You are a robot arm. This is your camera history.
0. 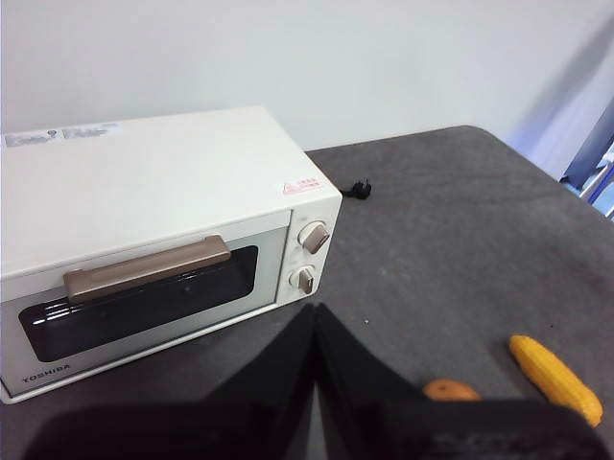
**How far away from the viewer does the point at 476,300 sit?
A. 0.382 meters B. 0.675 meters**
B

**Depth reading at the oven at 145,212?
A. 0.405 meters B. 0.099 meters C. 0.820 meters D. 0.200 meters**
A

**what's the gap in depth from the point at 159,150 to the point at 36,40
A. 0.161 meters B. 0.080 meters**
B

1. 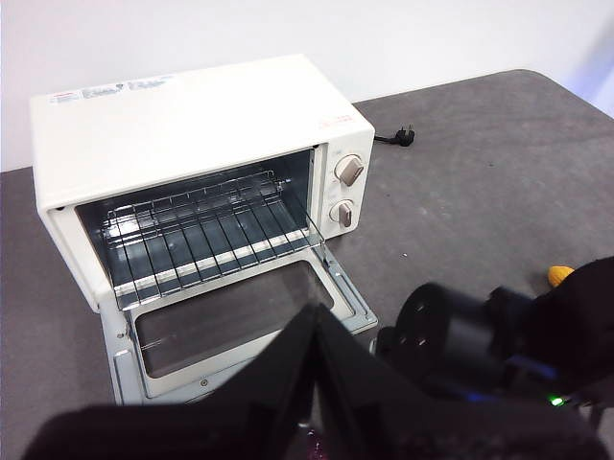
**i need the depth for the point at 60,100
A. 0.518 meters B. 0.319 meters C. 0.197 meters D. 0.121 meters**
A

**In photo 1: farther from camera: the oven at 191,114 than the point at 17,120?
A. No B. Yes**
A

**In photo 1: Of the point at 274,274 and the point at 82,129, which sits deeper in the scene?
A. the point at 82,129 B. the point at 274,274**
B

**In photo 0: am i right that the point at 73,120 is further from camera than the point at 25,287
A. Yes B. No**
A

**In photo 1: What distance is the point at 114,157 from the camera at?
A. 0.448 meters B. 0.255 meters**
A

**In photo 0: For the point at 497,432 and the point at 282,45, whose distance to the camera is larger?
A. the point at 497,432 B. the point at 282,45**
B

